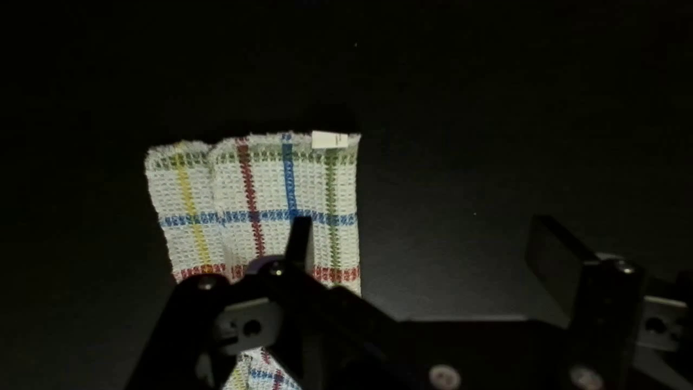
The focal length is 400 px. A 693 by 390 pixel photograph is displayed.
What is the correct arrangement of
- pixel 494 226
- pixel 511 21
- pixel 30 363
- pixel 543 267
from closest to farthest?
pixel 543 267 < pixel 511 21 < pixel 494 226 < pixel 30 363

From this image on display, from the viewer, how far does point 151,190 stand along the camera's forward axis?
0.919 feet

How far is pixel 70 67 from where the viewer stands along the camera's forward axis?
0.254 meters

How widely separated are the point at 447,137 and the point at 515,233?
0.093m

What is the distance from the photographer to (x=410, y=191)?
0.287m

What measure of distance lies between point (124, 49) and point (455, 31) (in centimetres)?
20.9

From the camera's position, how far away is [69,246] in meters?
0.295

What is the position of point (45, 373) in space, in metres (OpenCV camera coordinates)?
(-0.255, 0.150, 0.335)

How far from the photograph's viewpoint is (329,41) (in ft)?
0.826

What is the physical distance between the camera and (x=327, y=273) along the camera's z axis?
0.982 feet

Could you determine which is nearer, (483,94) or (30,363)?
(483,94)

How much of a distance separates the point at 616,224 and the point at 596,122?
0.083 m

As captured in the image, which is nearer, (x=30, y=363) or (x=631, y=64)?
(x=631, y=64)

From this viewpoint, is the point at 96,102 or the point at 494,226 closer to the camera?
the point at 96,102

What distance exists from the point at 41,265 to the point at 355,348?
1.054 ft

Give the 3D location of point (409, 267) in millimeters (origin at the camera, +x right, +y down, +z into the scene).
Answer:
(48, 56, 308)

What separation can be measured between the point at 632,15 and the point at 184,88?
11.38 inches

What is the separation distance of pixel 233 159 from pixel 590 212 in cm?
26.2

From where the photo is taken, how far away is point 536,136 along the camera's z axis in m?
0.275

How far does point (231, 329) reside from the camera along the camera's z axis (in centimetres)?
11.2

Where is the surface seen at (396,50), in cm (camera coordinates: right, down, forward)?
(3.1, -9.3, 25.4)

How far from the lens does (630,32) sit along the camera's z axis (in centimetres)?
25.4

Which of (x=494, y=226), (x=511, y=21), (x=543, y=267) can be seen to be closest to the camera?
(x=543, y=267)
